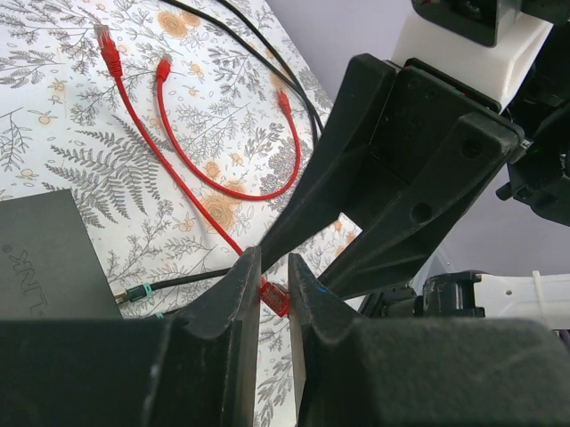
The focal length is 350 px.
**Question:** Horizontally, does moving the gripper right lead toward the dark-grey switch box at (52,276)?
(A) No (B) Yes
**Answer:** A

**Question:** which way should the red plug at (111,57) move sideways to be horizontally centered in the image? choose one please.
(A) left (B) right
**Answer:** B

**Question:** Considering only the image's vertical axis, to reach the red plug, which way does the dark-grey switch box at (52,276) need to move?
(A) down (B) up
**Answer:** B

